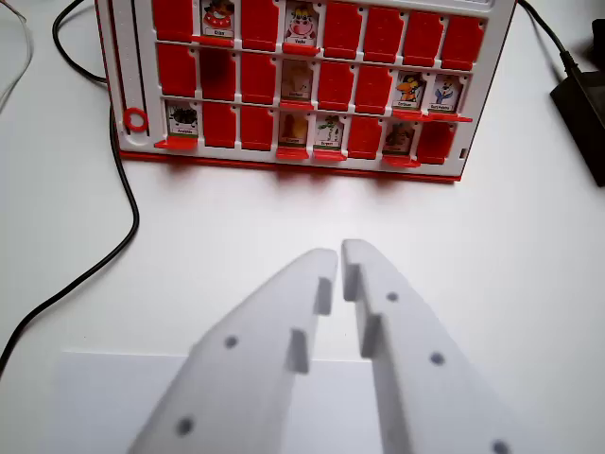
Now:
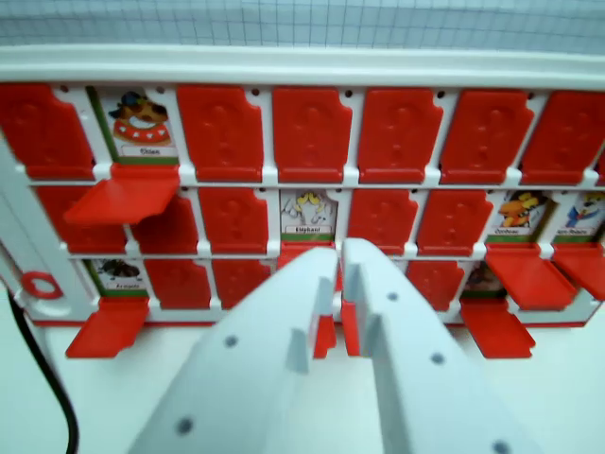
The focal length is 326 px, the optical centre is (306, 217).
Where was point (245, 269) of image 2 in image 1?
[258, 116]
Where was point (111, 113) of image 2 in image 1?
[205, 9]
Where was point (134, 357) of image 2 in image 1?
[181, 181]
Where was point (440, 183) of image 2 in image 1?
[364, 59]
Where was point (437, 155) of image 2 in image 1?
[361, 42]
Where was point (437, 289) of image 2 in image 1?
[368, 140]
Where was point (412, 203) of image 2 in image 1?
[351, 73]
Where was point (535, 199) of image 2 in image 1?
[416, 81]
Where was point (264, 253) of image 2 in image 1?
[271, 103]
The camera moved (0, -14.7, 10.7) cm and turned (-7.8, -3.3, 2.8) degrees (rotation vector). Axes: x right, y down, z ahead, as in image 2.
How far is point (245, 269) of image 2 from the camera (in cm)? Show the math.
Same point in image 1: (258, 116)
Lens distortion: small
With the camera's turn undone = (258, 116) rotated by (7.8, 3.3, -2.8) degrees = (269, 68)
Disparity in y = 68 - 269 = -201 px
Pixels from centre = 68 - 217 = -149 px
Depth = (focal length × move down - pixels from centre × move ahead) / disparity = (326 × (-14.7) - (-149) × 10.7) / (-201) = (-4792.2 - (-1594.3)) / (-201) = -3197.9 / (-201) = 15.9 cm
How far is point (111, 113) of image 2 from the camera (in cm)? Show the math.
Same point in image 1: (205, 9)
Lens distortion: small
With the camera's turn undone = (205, 9) rotated by (7.8, 3.3, -2.8) degrees = (204, -50)
Disparity in y = -50 - 113 = -163 px
Pixels from centre = -50 - 217 = -267 px
Depth = (focal length × move down - pixels from centre × move ahead) / disparity = (326 × (-14.7) - (-267) × 10.7) / (-163) = (-4792.2 - (-2856.9)) / (-163) = -1935.3 / (-163) = 11.9 cm
